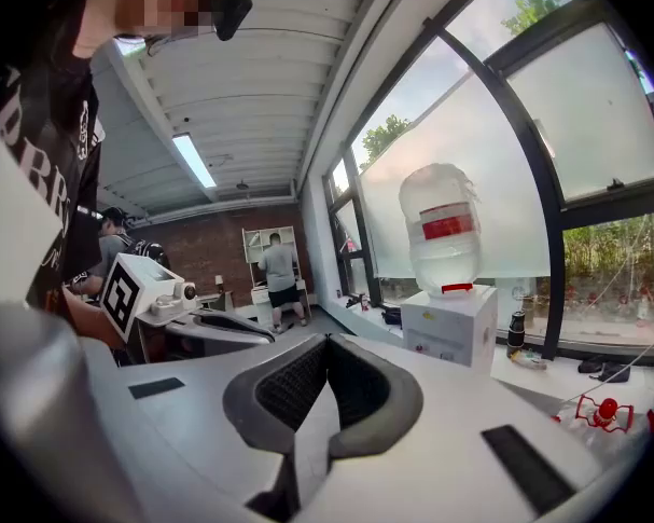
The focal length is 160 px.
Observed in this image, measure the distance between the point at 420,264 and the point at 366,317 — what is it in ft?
4.001

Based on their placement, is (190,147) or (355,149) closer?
(190,147)

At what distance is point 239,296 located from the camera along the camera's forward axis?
125.85 inches

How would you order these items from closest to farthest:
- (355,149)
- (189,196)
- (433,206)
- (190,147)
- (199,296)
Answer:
(433,206) < (190,147) < (355,149) < (189,196) < (199,296)

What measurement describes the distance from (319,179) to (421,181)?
260.1 cm

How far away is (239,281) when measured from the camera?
10.499ft

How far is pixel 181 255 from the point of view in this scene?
2.841 meters

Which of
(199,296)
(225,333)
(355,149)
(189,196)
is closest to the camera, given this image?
(225,333)

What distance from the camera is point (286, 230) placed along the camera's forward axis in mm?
3297

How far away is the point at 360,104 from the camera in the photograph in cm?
130.5

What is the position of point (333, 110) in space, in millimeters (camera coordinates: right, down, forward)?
(69, -1680, 1424)

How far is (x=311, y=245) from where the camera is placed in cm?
316.8

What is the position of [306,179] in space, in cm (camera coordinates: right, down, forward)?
(-38.7, -153.9, 286.4)

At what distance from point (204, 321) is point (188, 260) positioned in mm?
3918

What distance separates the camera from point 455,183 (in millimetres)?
429

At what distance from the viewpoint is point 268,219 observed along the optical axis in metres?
3.363

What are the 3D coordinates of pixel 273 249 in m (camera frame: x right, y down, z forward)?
(-0.851, -0.185, 2.513)

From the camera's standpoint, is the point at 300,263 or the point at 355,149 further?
the point at 300,263

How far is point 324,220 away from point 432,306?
8.083ft

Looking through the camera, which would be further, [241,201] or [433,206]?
[241,201]

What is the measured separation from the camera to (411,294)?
1.477m

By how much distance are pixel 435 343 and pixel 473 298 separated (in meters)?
0.207

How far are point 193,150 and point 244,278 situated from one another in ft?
8.206
